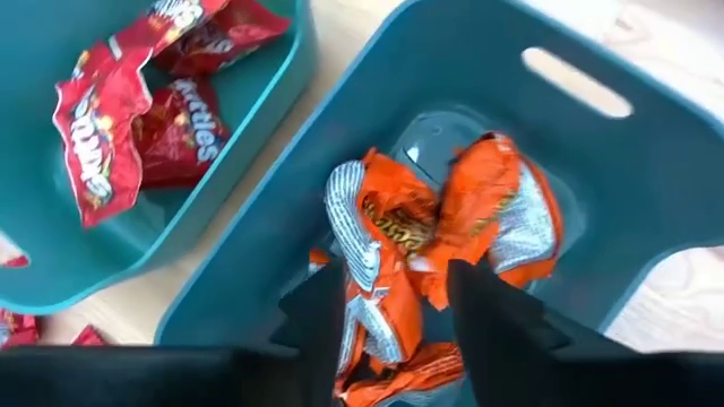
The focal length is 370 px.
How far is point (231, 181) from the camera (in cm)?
20.1
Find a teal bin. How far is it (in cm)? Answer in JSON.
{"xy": [82, 259], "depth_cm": 19.4}
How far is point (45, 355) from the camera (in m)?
0.034
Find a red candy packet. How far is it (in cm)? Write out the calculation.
Pixel: (179, 131)
Edge pixels: (171, 84), (190, 185)
Apparent size = sqrt((190 - 171)^2 + (185 - 84)^2) = 103 px
Actual size: about 5.6 cm
Distance = focal length * actual size / apparent size = 370 * 5.6 / 103 = 20.1 cm
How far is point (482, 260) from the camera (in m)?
0.186
